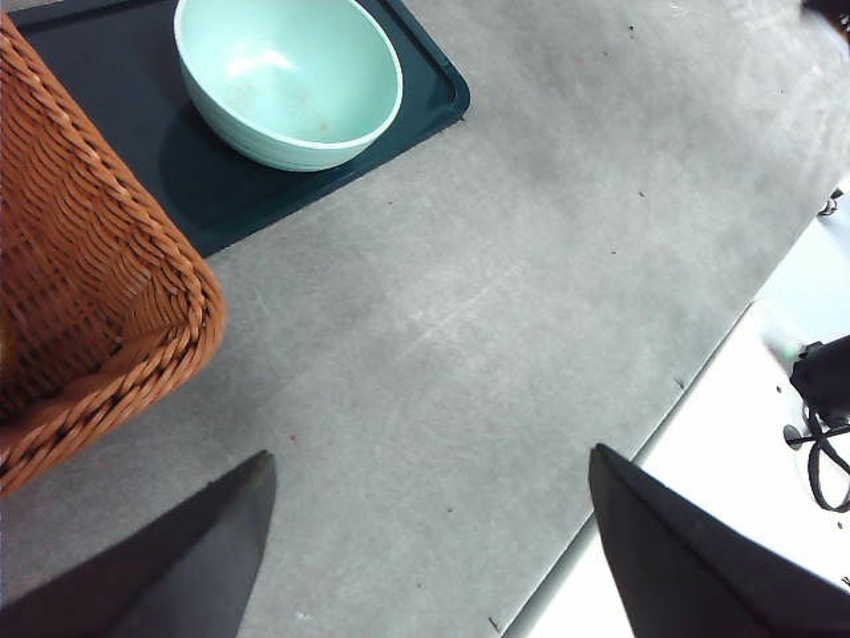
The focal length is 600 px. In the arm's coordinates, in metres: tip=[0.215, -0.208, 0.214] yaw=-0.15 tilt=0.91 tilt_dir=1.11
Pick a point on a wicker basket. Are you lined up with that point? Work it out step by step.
Wicker basket: pixel (110, 298)
Spot straight below the gripper: (285, 567)
Error right in the picture ~ -0.095 m
Error up in the picture ~ 0.107 m
Picture right, in the arm's axes = (cos(yaw), sin(yaw)) = (cos(-0.15), sin(-0.15)) = (0.989, -0.149)
Picture up, in the arm's axes = (-sin(yaw), cos(yaw)) = (0.149, 0.989)
Move = error right * picture right + error up * picture up = -0.095 * (0.989, -0.149) + 0.107 * (0.149, 0.989) = (-0.078, 0.120) m
Target = tip + move = (0.215, -0.208) + (-0.078, 0.120) = (0.137, -0.088) m
Distance to move = sqrt((-0.078)**2 + 0.120**2) = 0.143 m
Lined up (within 0.02 m)? 0.143 >= 0.02, so no
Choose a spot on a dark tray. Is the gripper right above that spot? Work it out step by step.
Dark tray: pixel (110, 49)
Spot straight below the gripper: (285, 567)
Error right in the picture ~ -0.131 m
Error up in the picture ~ 0.261 m
Picture right, in the arm's axes = (cos(yaw), sin(yaw)) = (cos(-0.15), sin(-0.15)) = (0.989, -0.149)
Picture up, in the arm's axes = (-sin(yaw), cos(yaw)) = (0.149, 0.989)
Move = error right * picture right + error up * picture up = -0.131 * (0.989, -0.149) + 0.261 * (0.149, 0.989) = (-0.091, 0.278) m
Target = tip + move = (0.215, -0.208) + (-0.091, 0.278) = (0.124, 0.070) m
Distance to move = sqrt((-0.091)**2 + 0.278**2) = 0.293 m
Lined up (within 0.02 m)? 0.293 >= 0.02, so no
